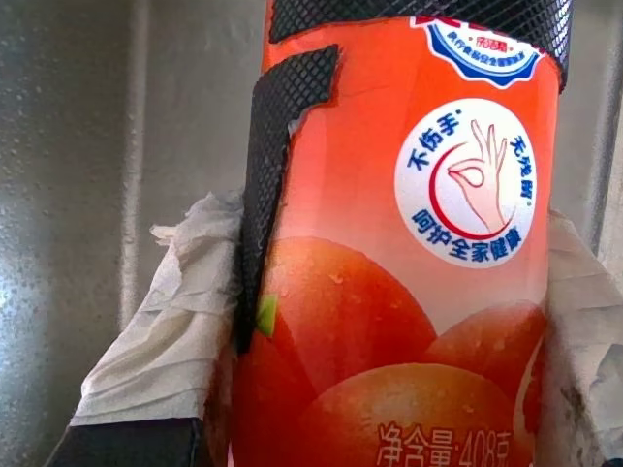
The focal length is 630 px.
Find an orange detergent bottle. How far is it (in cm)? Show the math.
Position in the image: (387, 373)
Opposite edges: (260, 280), (543, 302)
Size in the image = √((543 − 260)² + (302 − 280)²) = 284 px
True size ≈ 4.7 cm
Depth = focal length × true size ÷ size in the image = 630 × 4.7 ÷ 284 = 10.4 cm
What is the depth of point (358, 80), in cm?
9.9
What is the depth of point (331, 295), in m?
0.098
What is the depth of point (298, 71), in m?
0.104
